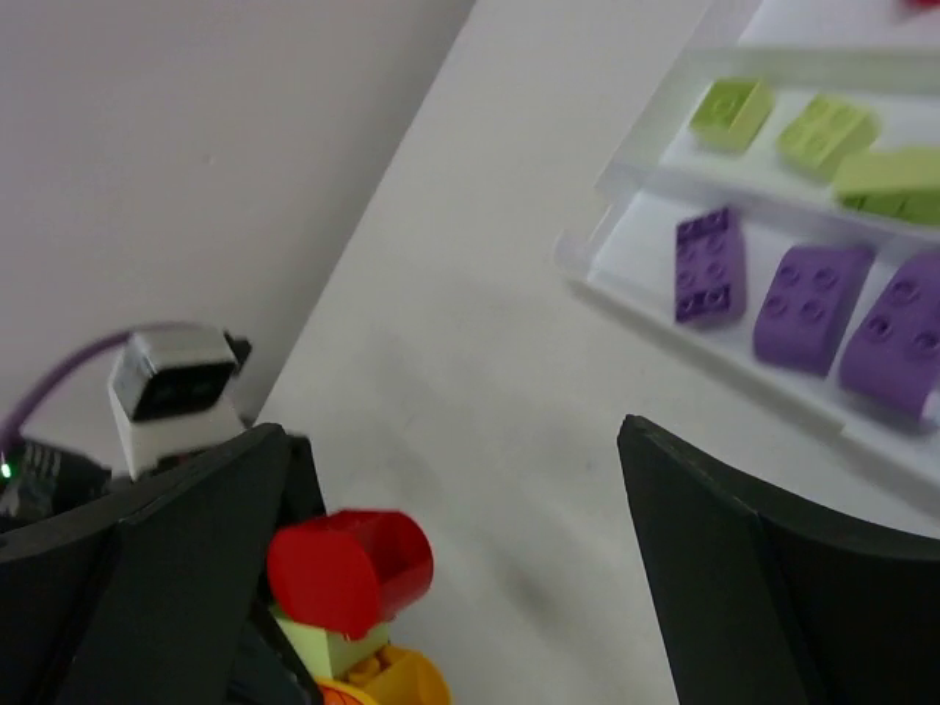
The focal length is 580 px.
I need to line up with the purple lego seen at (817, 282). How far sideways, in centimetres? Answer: right: 15.7 cm
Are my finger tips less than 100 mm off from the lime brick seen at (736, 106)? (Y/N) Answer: N
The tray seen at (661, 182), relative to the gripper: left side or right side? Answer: right
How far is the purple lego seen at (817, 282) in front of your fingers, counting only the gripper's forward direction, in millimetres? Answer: 106 mm
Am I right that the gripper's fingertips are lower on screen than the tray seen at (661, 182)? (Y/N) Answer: Y
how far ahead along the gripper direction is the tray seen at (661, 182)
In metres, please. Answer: 0.232 m
